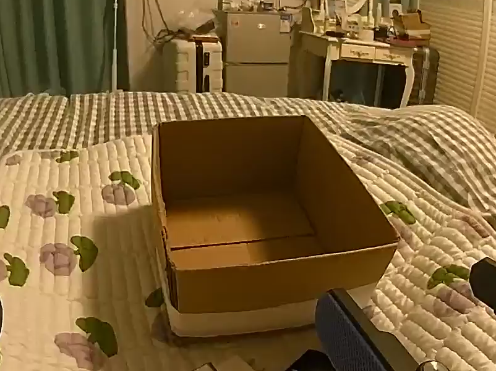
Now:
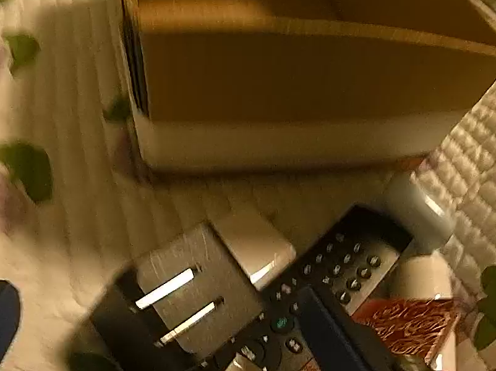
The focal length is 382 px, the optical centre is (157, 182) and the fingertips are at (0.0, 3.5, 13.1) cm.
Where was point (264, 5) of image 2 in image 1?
[253, 215]
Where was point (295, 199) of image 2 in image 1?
[267, 350]
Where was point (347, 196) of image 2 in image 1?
[302, 345]
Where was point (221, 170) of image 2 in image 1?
[220, 335]
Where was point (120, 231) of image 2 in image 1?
out of view
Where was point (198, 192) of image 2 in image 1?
[206, 349]
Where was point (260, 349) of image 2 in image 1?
out of view
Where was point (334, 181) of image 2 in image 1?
[293, 337]
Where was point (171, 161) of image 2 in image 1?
[189, 332]
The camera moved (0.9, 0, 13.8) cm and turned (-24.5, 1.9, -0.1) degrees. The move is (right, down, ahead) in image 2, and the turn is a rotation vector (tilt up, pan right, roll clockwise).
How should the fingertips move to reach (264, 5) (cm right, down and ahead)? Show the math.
Same point in image 1: (253, 215)
Lens distortion: too large to triangulate
Depth by eye ≈ 29.2 cm
Right of the camera ≈ 9.1 cm
Down from the camera ≈ -15.2 cm
Offset = (right, down, depth) - fingertips = (9.1, -15.2, 29.2) - (0.0, 3.5, 13.1) = (9.1, -18.7, 16.1) cm
Between the fingers? no
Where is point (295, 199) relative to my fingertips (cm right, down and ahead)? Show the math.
Same point in image 1: (267, 350)
Lens distortion: too large to triangulate
Depth by eye ≈ 20.5 cm
Right of the camera ≈ 7.8 cm
Down from the camera ≈ 0.9 cm
Offset = (right, down, depth) - fingertips = (7.8, 0.9, 20.5) - (0.0, 3.5, 13.1) = (7.8, -2.6, 7.4) cm
Between the fingers? no
